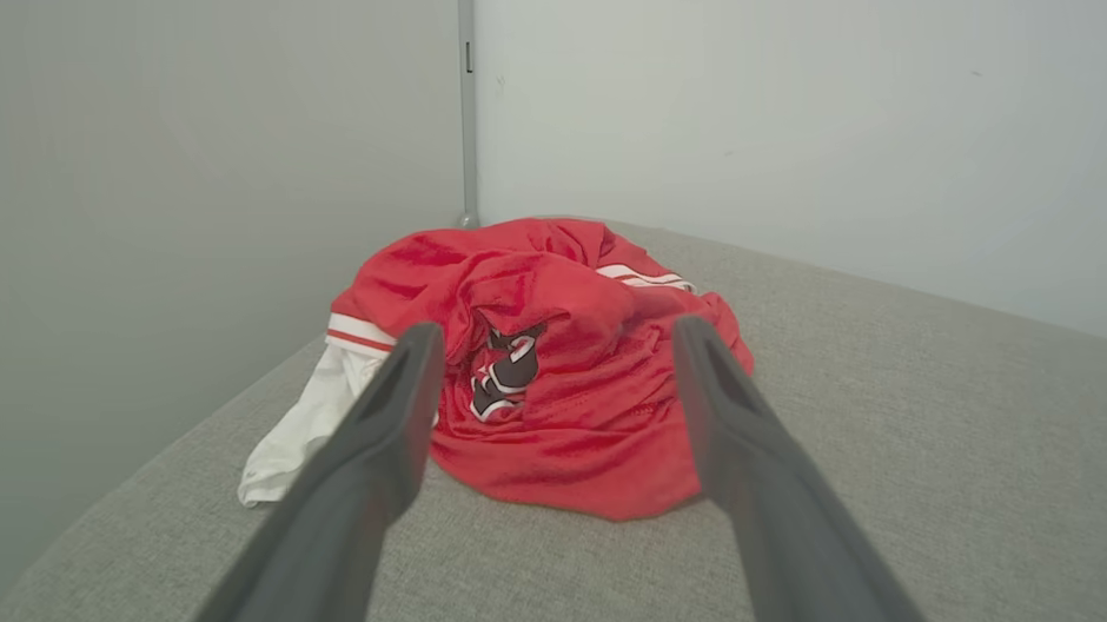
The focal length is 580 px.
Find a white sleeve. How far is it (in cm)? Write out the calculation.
Location: (298, 435)
Opposite edges: (247, 505), (355, 352)
Size in the image = sqrt((355 - 247)^2 + (505 - 352)^2) = 187 px
Actual size ≈ 8.6 cm
Distance from the camera = focal length * actual size / size in the image = 580 * 8.6 / 187 = 26.7 cm
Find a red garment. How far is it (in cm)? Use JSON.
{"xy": [555, 303], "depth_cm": 26.7}
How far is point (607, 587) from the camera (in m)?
0.226
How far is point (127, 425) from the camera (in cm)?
45.0
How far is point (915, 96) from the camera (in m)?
0.557
